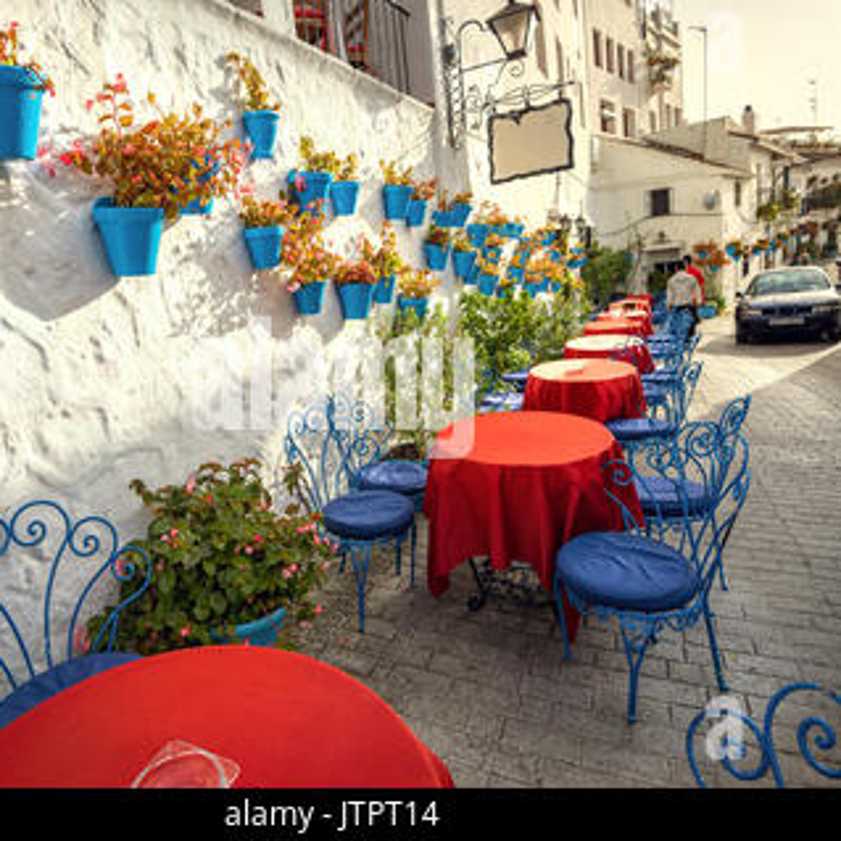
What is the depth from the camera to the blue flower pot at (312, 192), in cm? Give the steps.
Opposite edges: (287, 188), (330, 188)
True size across the line of sight ~ 29.8 cm
Apparent size = 330 - 287 = 43 px
Focal length ~ 610 px
Distance from the camera = focal length * true size / apparent size = 610 * 29.8 / 43 = 422.7 cm
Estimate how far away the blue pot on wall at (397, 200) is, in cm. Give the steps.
Opposite edges: (397, 185), (397, 221)
True size across the line of sight ~ 32.5 cm
Apparent size = 221 - 185 = 36 px
Distance from the camera = focal length * true size / apparent size = 610 * 32.5 / 36 = 550.7 cm
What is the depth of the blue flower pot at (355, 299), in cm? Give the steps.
Opposite edges: (354, 282), (354, 320)
True size across the line of sight ~ 29.3 cm
Apparent size = 320 - 282 = 38 px
Distance from the camera = focal length * true size / apparent size = 610 * 29.3 / 38 = 470.3 cm
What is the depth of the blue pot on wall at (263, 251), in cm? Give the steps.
Opposite edges: (264, 226), (263, 271)
True size across the line of sight ~ 27.5 cm
Apparent size = sqrt((264 - 263)**2 + (271 - 226)**2) = 45 px
Distance from the camera = focal length * true size / apparent size = 610 * 27.5 / 45 = 372.8 cm
